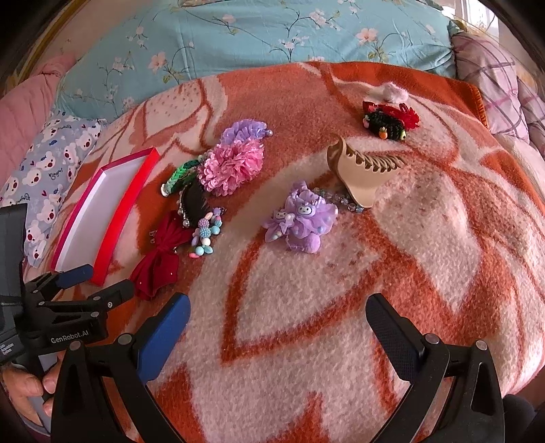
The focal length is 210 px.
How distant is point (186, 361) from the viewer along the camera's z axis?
0.471 ft

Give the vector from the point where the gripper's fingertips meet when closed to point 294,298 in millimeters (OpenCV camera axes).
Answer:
(13, 13, 30)

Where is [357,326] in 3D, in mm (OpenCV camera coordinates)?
(59, 68, 136)

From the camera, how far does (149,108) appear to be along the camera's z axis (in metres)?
0.44

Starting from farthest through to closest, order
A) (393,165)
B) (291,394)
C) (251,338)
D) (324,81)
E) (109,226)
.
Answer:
(324,81), (109,226), (393,165), (251,338), (291,394)

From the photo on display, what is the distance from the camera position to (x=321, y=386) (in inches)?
4.61

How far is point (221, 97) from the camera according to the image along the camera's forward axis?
1.372ft

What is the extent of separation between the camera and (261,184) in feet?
0.85

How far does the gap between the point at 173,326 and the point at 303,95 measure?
0.44m

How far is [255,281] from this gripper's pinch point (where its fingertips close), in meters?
0.05

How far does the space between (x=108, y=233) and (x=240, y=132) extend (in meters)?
0.26

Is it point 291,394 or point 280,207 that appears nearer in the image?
point 291,394

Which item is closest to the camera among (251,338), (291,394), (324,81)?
(291,394)

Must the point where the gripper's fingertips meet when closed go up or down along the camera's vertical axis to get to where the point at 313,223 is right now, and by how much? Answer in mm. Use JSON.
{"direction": "up", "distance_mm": 46}

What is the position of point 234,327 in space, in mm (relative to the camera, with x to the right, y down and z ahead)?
(-34, 76, 155)

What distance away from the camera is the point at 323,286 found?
0.16 metres

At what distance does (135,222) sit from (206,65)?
45.1cm

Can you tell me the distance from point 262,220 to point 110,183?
0.41 m

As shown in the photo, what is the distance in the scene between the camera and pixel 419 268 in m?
0.14

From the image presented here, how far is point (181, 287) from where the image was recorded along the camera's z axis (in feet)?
0.64

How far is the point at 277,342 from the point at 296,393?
4.3 cm

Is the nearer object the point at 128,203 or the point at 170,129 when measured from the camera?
the point at 128,203

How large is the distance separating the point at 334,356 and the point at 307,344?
0.02 meters

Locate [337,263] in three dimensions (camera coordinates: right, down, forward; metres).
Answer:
(0.050, 0.024, 0.168)

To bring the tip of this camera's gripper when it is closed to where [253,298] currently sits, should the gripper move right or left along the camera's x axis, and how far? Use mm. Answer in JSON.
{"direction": "left", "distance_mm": 20}

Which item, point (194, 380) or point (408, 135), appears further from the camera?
point (408, 135)

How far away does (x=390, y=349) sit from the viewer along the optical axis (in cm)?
7.3
